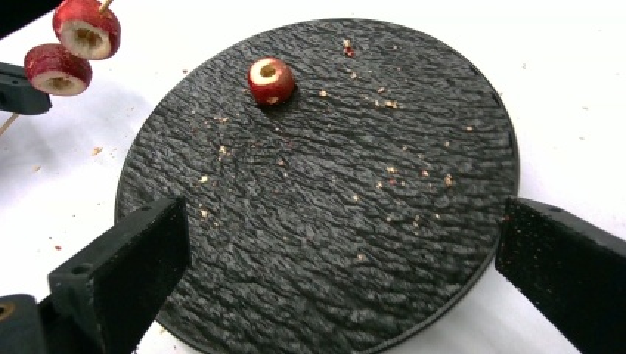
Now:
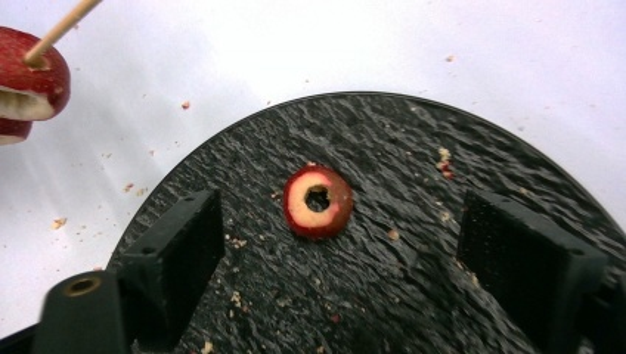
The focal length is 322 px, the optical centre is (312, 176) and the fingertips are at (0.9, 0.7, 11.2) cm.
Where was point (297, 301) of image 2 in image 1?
[264, 143]
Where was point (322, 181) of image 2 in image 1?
[269, 60]
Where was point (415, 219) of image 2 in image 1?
[335, 82]
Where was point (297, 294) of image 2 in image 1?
[263, 139]
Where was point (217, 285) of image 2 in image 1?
[209, 145]
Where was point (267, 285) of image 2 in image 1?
[244, 138]
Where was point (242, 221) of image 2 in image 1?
[224, 106]
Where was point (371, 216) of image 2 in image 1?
[308, 86]
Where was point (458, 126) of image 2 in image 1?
[351, 26]
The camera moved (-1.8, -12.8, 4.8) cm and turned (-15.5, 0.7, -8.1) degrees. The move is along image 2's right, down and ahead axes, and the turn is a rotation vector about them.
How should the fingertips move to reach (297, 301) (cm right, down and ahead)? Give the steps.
In image 1: (264, 143)
Lens distortion: small
With the camera's turn undone = (264, 143) rotated by (15.5, -0.7, 8.1) degrees = (268, 43)
Disparity in y = 43 − 301 = -258 px
Pixels from centre = 43 − 176 = -133 px
Depth = (focal length × move down − pixels from centre × move ahead) ÷ disparity = (322 × (-12.8) − (-133) × 4.8) ÷ (-258) = (-4121.6 − (-638.4)) ÷ (-258) = -3483.2 ÷ (-258) = 13.5 cm
Right of the camera = (x − centre x) × depth ÷ focal length = (297 − 312) × 13.5 ÷ 322 = -0.6 cm
Down from the camera = (y − centre y) × depth ÷ focal length = (301 − 176) × 13.5 ÷ 322 = 5.2 cm
Offset = (right, down, depth) − fingertips = (-0.6, 5.2, 13.5) − (0.9, 0.7, 11.2) = (-1.5, 4.5, 2.3) cm
Is that point where the fingertips would close? no
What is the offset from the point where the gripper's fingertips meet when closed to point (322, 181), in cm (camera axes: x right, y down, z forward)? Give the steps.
In image 1: (269, 60)
Lens distortion: small
With the camera's turn undone = (269, 60) rotated by (15.5, -0.7, 8.1) degrees = (284, -59)
Disparity in y = -59 − 181 = -240 px
Pixels from centre = -59 − 176 = -235 px
Depth = (focal length × move down − pixels from centre × move ahead) ÷ disparity = (322 × (-12.8) − (-235) × 4.8) ÷ (-240) = (-4121.6 − (-1128)) ÷ (-240) = -2993.6 ÷ (-240) = 12.5 cm
Right of the camera = (x − centre x) × depth ÷ focal length = (322 − 312) × 12.5 ÷ 322 = 0.4 cm
Down from the camera = (y − centre y) × depth ÷ focal length = (181 − 176) × 12.5 ÷ 322 = 0.2 cm
Offset = (right, down, depth) − fingertips = (0.4, 0.2, 12.5) − (0.9, 0.7, 11.2) = (-0.5, -0.5, 1.3) cm
Is that point where the fingertips would close? maybe
